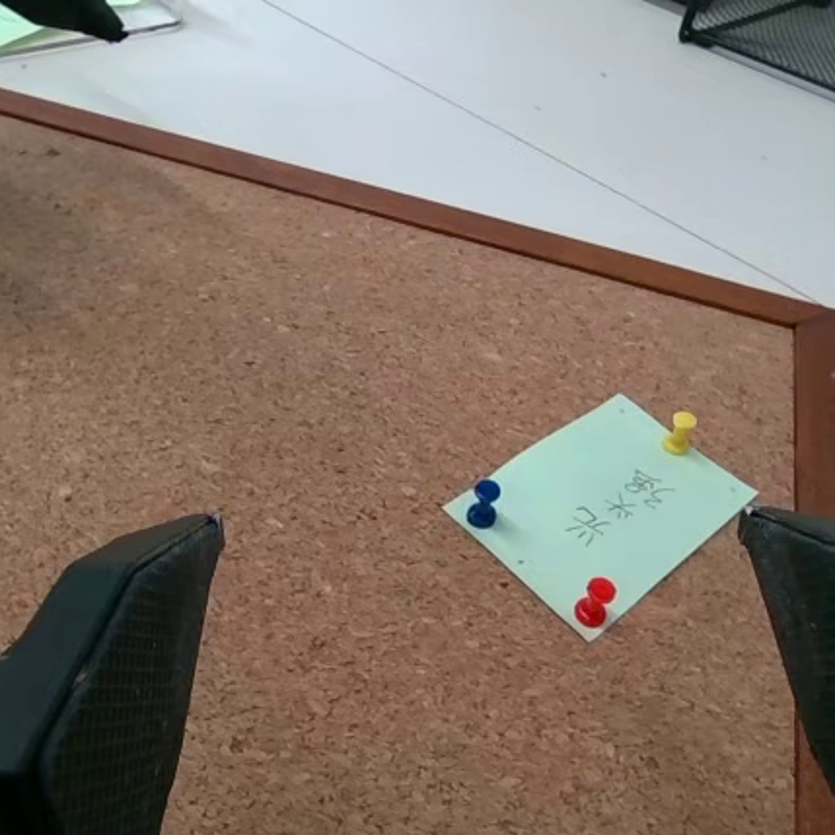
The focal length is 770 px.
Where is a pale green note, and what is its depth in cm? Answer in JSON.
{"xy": [602, 512], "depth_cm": 20.2}
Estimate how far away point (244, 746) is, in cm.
15.2
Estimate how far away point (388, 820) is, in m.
0.14
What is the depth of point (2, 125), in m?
0.31
